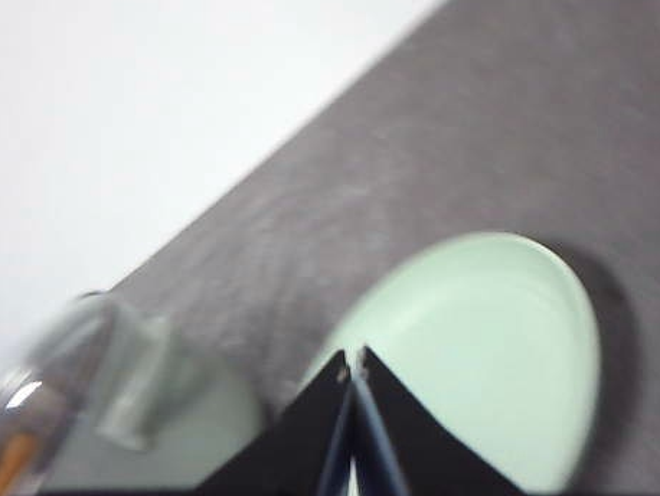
Q: Estimate the camera's range to the point at <324, 185>.
A: 26.3 in
Q: Estimate the camera's range to the point at <137, 49>.
A: 32.5 in
Q: Estimate the camera's range to the point at <495, 18>.
A: 23.7 in
